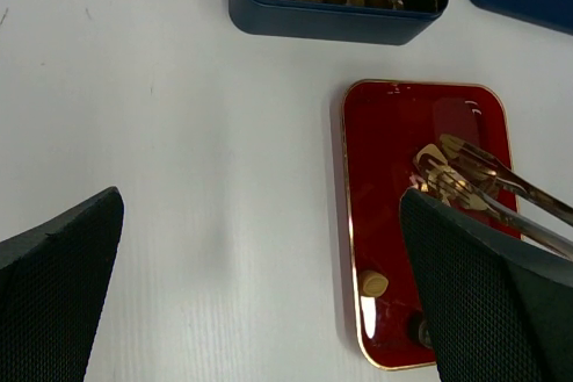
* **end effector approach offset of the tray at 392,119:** 20.2cm
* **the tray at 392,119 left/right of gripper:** Right
